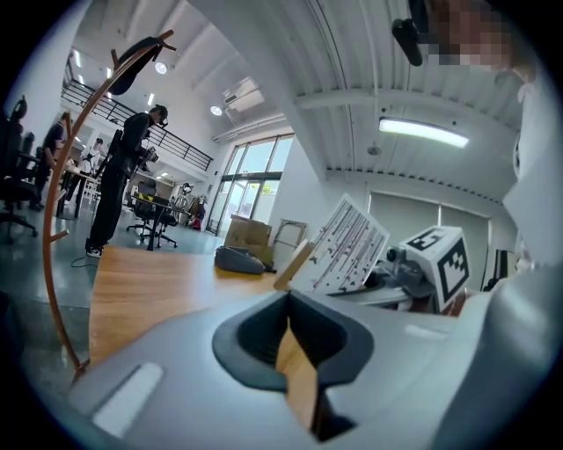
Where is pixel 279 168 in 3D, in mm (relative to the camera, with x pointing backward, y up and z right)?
(-4221, 1862, -178)

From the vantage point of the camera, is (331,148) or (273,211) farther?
(273,211)

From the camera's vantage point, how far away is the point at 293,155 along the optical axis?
12.368 feet

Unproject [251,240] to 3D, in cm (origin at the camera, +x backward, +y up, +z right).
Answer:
(-275.0, -34.3, -70.8)

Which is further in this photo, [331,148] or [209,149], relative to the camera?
[209,149]

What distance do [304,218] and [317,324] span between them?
10.482ft

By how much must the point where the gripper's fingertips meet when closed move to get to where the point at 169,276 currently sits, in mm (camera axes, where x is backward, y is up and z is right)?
(-326, -168, -494)

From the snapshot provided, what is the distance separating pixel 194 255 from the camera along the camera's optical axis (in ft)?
2.705

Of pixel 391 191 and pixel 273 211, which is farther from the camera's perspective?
pixel 273 211

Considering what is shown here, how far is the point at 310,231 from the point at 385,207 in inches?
73.75

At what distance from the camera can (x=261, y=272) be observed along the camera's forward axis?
88.7 centimetres

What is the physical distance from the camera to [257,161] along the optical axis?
480.6 centimetres

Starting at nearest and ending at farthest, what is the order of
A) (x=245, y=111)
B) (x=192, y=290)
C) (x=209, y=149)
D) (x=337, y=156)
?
(x=192, y=290), (x=337, y=156), (x=245, y=111), (x=209, y=149)

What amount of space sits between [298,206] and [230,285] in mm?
2938

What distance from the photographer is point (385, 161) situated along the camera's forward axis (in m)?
2.133

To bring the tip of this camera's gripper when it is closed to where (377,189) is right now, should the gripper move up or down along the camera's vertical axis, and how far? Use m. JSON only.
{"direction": "up", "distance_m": 0.850}

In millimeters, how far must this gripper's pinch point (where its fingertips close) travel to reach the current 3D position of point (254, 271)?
814

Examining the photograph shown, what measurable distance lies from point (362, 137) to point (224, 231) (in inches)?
193.32

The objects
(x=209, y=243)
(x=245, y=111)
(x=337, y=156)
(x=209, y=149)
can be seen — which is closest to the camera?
(x=337, y=156)

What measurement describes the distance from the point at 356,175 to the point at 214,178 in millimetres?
5561

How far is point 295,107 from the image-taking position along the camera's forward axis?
1428mm

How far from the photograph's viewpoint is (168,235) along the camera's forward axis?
251.5 cm

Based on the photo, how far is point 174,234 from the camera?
2.891 meters

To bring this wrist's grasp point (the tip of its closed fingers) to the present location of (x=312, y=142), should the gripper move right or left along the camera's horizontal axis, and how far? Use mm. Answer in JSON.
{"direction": "right", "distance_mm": 486}

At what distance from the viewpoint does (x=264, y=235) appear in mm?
2874

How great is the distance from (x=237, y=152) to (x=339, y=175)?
4897 millimetres

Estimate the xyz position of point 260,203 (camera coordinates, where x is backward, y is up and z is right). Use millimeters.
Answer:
(-4253, 677, -775)
